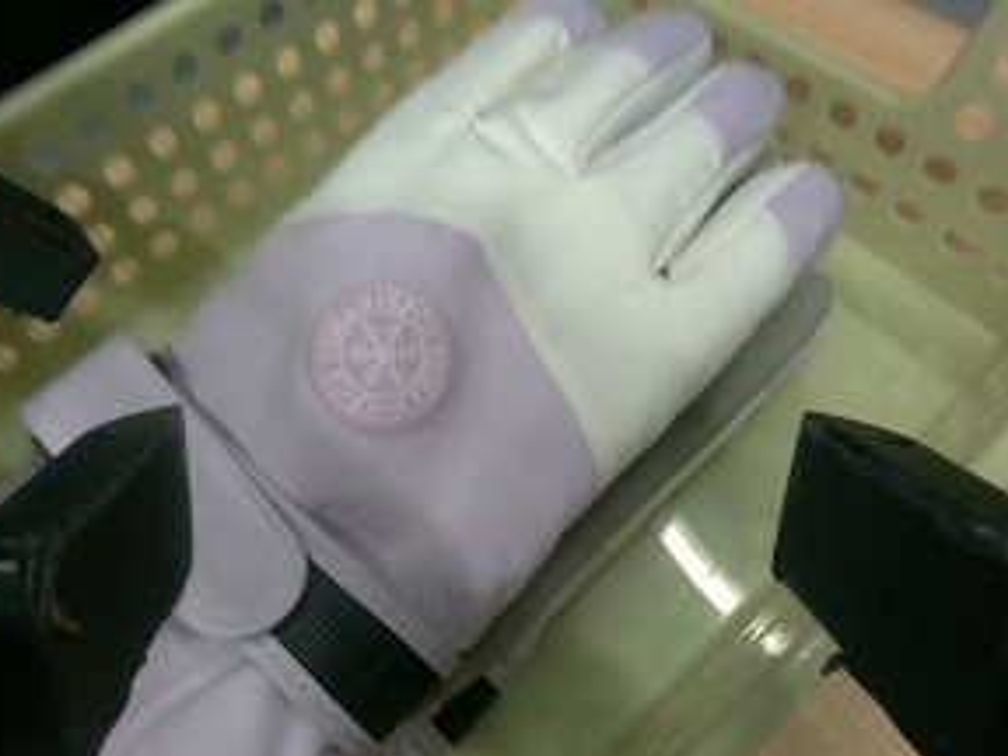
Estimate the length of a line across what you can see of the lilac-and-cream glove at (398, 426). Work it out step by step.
Actual span ≈ 8.7 cm
Endpoints: (233, 283), (545, 554)
Span in pixels = sqrt((545 - 233)^2 + (554 - 283)^2) = 413 px
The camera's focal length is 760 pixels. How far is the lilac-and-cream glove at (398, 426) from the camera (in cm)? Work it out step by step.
Depth = focal length * actual span / span in pixels = 760 * 8.7 / 413 = 16.0 cm
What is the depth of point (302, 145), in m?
0.252
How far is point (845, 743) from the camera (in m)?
0.175
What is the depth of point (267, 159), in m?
0.247
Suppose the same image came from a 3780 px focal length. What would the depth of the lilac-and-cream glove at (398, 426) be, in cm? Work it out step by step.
Depth = focal length * actual span / span in pixels = 3780 * 8.7 / 413 = 79.6 cm
